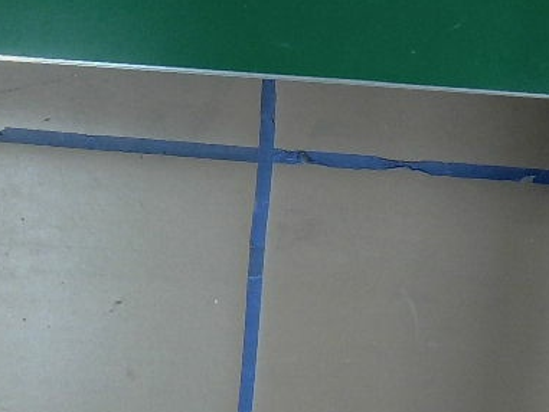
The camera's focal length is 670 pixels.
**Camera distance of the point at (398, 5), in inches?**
Close to 14.6 in.

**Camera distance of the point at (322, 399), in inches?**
Close to 18.6 in.

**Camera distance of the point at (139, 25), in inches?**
Close to 14.7 in.

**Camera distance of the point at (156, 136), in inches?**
Close to 17.8 in.

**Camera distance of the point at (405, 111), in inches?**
Close to 17.7 in.

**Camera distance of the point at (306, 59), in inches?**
Close to 14.7 in.

